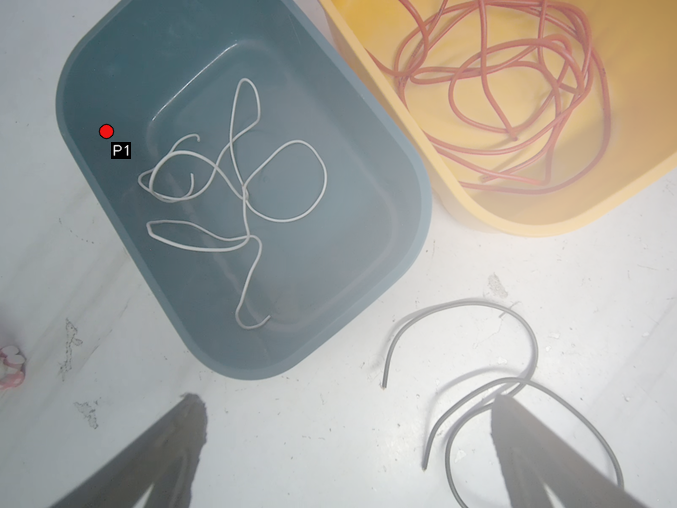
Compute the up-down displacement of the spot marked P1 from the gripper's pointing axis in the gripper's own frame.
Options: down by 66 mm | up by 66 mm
up by 66 mm
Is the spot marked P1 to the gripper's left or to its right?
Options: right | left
left
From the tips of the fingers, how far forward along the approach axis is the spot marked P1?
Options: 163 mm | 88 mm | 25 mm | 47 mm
163 mm
